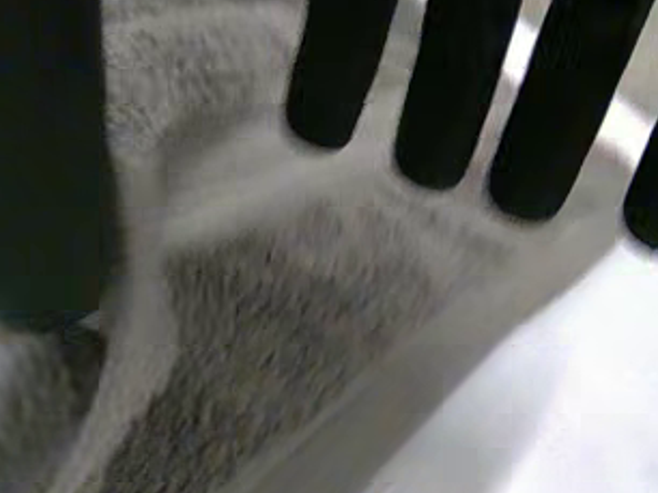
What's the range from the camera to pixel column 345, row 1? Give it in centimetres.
approx. 13.7 centimetres
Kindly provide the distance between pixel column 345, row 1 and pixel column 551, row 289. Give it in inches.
approx. 7.0 inches
